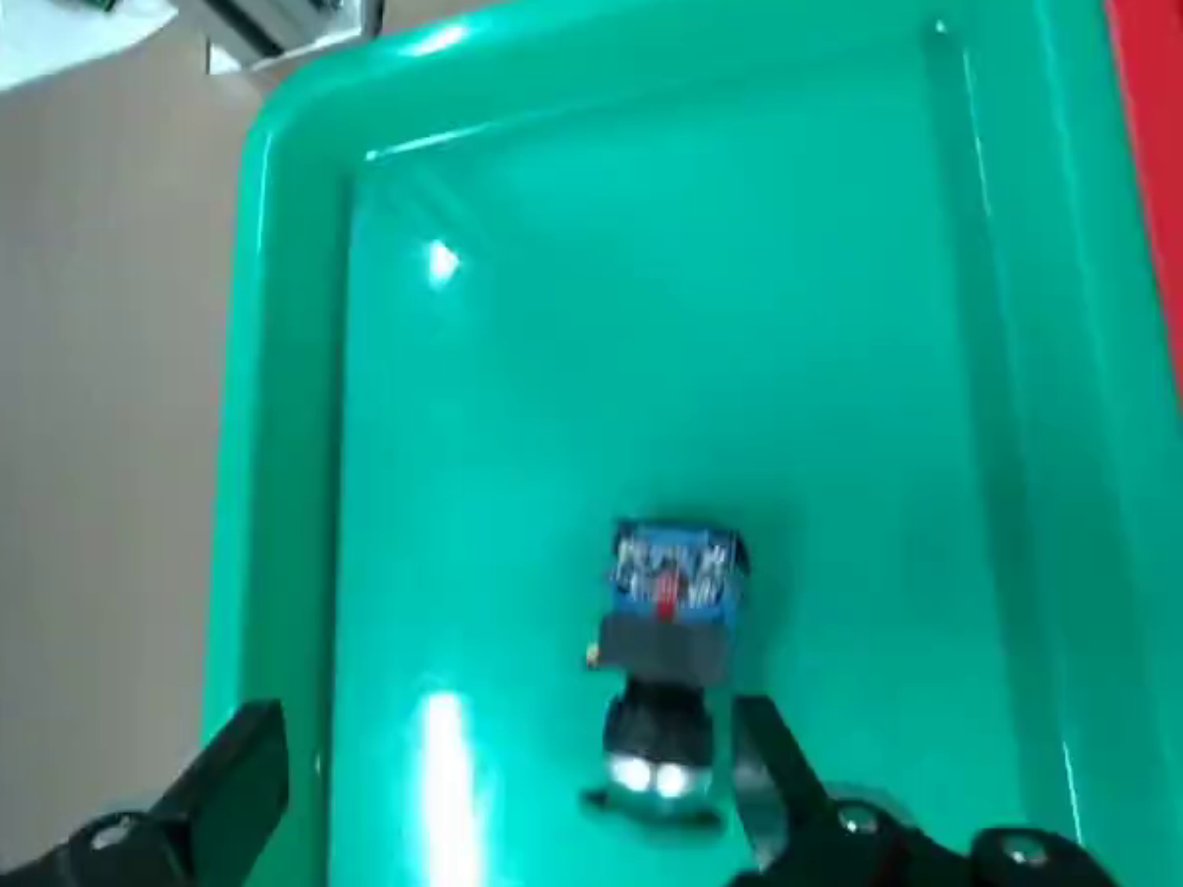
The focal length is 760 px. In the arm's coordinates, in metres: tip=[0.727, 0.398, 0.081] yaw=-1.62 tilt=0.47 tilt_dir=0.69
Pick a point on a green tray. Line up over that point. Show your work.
Green tray: pixel (762, 250)
Where the gripper would land: (610, 676)
Error right in the picture ≈ 0.052 m
Error up in the picture ≈ 0.125 m
Picture right, in the arm's axes = (cos(yaw), sin(yaw)) = (cos(-1.62), sin(-1.62)) = (-0.049, -0.999)
Picture up, in the arm's axes = (-sin(yaw), cos(yaw)) = (0.999, -0.049)
Move = error right * picture right + error up * picture up = 0.052 * (-0.049, -0.999) + 0.125 * (0.999, -0.049) = (0.122, -0.058) m
Goal = tip + move = (0.727, 0.398) + (0.122, -0.058) = (0.849, 0.340) m
Length of the move = sqrt(0.122^2 + (-0.058)^2) = 0.135 m
Lined up before the move (within 0.02 m)? 0.135 >= 0.02, so no
